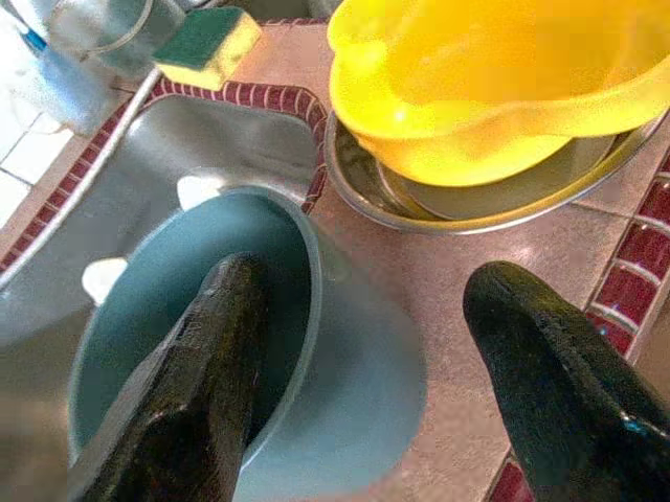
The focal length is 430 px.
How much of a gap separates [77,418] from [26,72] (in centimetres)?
44.1

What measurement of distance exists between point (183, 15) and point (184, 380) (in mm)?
494

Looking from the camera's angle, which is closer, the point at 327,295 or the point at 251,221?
the point at 327,295

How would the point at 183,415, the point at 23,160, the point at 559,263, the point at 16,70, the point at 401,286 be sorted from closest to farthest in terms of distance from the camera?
the point at 183,415, the point at 559,263, the point at 401,286, the point at 16,70, the point at 23,160

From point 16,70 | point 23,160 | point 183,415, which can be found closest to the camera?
point 183,415

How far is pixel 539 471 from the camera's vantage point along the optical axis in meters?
0.071

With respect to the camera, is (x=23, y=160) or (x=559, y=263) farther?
(x=23, y=160)

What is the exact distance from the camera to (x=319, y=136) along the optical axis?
274mm

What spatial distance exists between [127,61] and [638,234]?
1.502 ft

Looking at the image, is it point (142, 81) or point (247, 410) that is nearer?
point (247, 410)

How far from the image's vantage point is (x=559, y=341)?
0.225 ft

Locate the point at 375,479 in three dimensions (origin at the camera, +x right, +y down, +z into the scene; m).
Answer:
(0.013, 0.084, 0.153)

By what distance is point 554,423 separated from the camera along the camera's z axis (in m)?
0.067

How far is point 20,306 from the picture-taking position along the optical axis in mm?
445

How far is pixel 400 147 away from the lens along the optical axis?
0.480 ft

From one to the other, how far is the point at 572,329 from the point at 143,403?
0.068 metres

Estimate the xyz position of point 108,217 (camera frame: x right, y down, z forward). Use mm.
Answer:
(-263, -37, 477)

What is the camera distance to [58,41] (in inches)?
16.15

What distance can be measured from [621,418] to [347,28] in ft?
0.650

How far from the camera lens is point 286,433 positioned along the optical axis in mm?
83

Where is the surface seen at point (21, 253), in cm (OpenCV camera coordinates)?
(-33.1, 0.4, 43.5)

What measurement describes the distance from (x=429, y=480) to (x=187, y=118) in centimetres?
42.6

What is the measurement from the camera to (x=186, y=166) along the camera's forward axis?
509 millimetres
